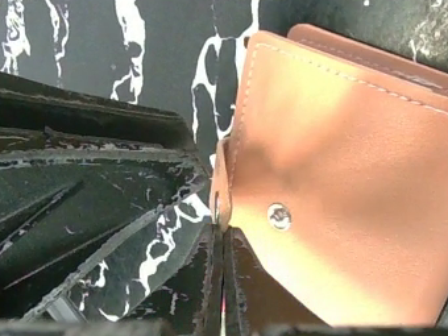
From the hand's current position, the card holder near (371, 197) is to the right.
